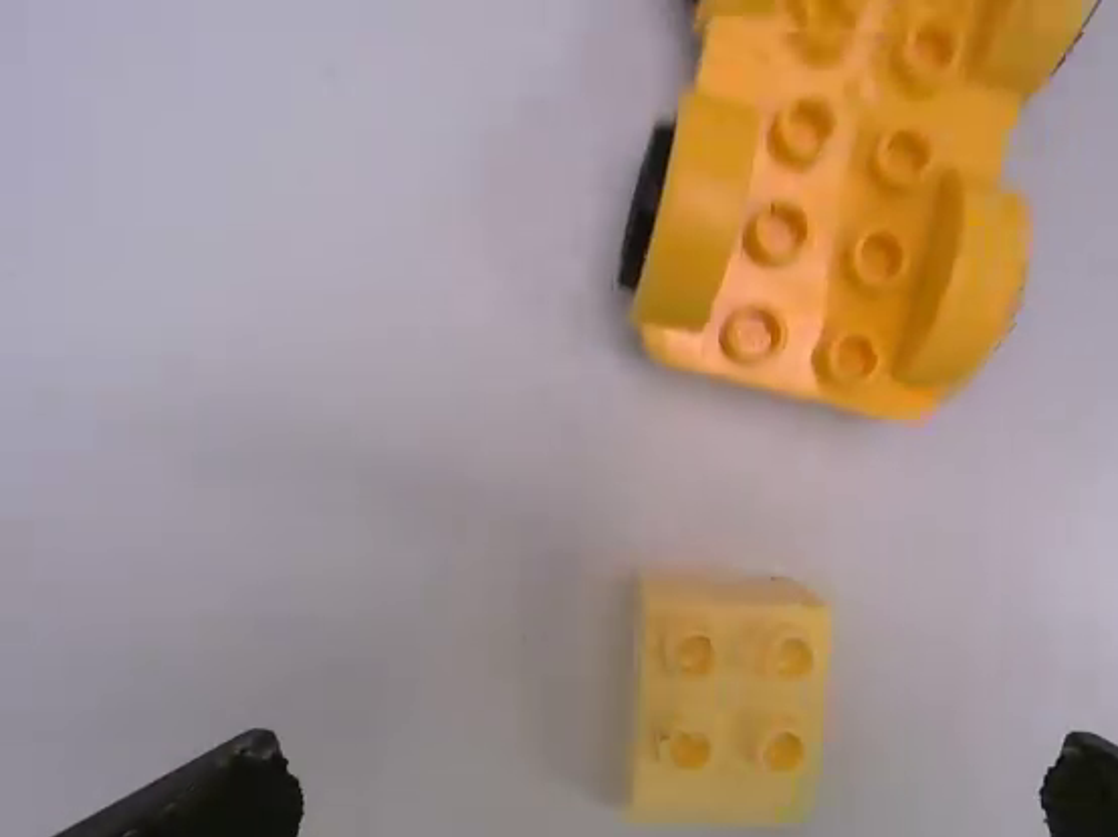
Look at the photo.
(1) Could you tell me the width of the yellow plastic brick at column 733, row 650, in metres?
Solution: 0.03
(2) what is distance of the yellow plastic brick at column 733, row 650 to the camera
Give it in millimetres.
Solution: 132
